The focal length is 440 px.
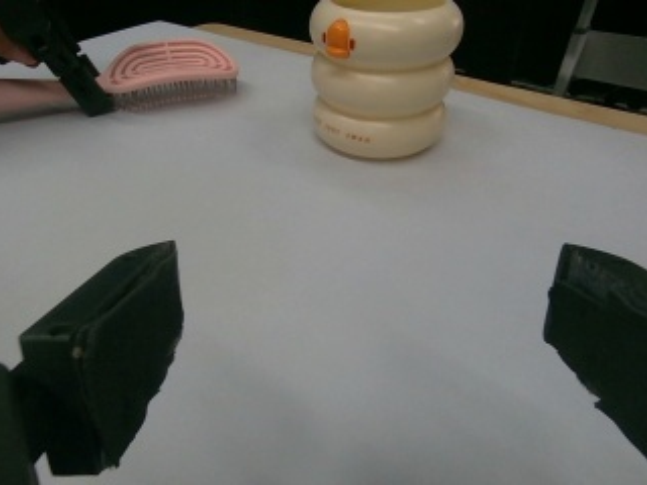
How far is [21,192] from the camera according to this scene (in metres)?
0.293

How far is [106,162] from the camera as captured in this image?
1.056 ft

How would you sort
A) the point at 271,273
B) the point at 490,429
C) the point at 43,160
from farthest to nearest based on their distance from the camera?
the point at 43,160, the point at 271,273, the point at 490,429

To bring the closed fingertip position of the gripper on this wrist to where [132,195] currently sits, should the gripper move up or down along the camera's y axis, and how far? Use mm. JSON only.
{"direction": "up", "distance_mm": 38}

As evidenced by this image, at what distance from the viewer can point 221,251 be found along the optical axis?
0.806ft

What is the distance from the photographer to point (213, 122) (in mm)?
373

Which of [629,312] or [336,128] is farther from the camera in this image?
[336,128]

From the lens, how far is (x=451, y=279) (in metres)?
0.228

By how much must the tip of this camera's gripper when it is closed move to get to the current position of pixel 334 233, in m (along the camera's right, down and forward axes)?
(-0.001, -0.012, 0.146)

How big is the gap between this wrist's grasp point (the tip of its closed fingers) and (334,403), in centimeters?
8.5

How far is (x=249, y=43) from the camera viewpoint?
55.1cm

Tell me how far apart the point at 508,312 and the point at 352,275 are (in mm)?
78

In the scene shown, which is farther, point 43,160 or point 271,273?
point 43,160

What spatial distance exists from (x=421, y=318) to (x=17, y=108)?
377 millimetres

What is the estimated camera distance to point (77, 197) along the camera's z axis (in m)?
0.288

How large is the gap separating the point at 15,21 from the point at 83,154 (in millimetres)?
102

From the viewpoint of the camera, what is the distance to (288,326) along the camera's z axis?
0.206 metres

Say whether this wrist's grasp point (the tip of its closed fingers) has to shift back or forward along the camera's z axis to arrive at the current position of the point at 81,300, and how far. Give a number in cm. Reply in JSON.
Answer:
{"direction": "back", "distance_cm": 4.6}

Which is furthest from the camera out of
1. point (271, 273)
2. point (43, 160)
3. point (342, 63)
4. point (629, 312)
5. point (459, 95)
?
point (459, 95)

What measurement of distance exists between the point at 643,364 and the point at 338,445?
11.8 centimetres

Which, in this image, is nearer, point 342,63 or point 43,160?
point 342,63

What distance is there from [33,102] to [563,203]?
42.1cm

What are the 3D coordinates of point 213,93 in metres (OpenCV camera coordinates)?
(-0.106, -0.144, 0.422)

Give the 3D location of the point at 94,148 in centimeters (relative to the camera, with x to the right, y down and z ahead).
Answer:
(-17.9, -7.4, 34.0)

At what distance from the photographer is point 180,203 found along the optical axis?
283 millimetres

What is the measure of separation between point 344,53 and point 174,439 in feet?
0.758

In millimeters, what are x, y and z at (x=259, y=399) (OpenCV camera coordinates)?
(-26, 63, 177)
